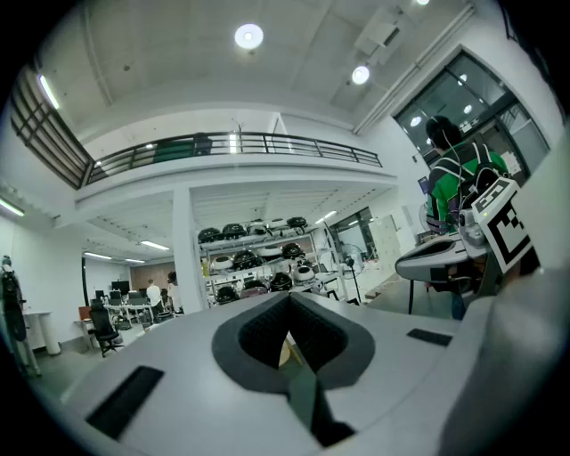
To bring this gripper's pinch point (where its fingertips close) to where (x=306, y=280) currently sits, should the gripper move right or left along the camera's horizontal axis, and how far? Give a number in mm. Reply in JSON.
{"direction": "right", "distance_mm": 278}

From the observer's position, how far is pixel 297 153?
8.886 ft

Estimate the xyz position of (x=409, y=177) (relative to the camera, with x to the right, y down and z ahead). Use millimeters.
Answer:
(3639, -1444, 3061)

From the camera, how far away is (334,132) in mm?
3720

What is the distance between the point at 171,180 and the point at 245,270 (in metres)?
1.620

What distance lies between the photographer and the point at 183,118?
229.8cm

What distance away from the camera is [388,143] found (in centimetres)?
341.9

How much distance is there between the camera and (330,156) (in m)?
3.028

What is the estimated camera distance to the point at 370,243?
15.115 feet

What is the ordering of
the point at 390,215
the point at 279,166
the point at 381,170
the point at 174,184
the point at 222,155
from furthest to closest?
the point at 390,215, the point at 381,170, the point at 279,166, the point at 222,155, the point at 174,184

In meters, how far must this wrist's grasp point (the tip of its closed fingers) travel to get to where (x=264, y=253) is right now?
1.684

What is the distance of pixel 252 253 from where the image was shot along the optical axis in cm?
179.3

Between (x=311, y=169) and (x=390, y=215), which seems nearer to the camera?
(x=311, y=169)

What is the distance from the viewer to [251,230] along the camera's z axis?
180.5cm

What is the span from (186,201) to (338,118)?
16.629 feet

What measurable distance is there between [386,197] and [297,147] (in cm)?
339.5

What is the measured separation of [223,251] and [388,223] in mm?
4585

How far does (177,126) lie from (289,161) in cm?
323.0

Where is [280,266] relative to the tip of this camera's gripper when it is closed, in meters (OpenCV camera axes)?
(-0.097, 0.486, 1.627)

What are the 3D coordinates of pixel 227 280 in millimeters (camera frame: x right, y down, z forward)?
(-2669, 2479, 5540)

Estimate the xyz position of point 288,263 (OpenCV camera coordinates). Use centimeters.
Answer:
(1.7, 50.4, 178.7)

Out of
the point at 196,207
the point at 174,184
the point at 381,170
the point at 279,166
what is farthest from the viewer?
the point at 381,170

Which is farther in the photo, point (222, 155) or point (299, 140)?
point (299, 140)

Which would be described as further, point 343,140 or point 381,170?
point 343,140

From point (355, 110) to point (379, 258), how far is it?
5.542 meters

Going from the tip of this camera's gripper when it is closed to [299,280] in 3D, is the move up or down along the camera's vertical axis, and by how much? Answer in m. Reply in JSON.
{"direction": "down", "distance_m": 0.744}

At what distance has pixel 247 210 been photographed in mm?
3333
